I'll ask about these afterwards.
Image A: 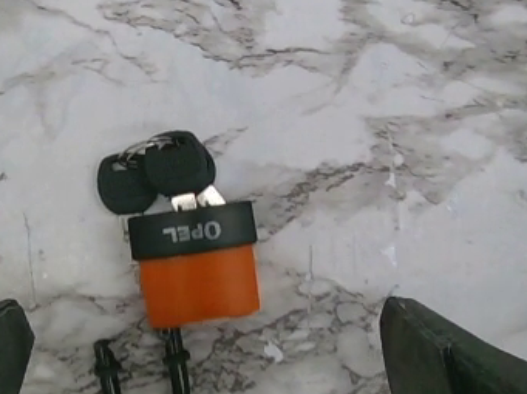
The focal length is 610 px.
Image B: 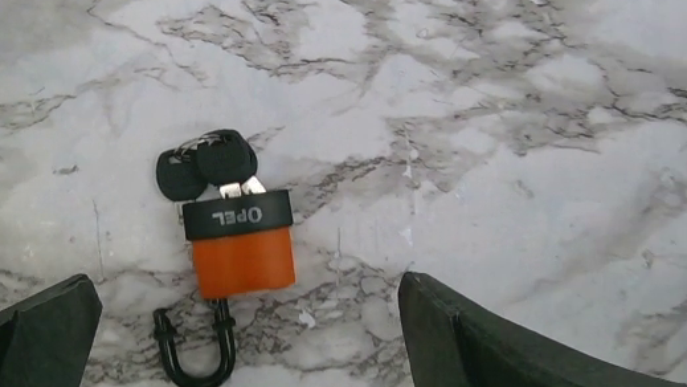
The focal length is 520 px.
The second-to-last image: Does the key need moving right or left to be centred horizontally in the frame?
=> right
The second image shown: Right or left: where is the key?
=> left
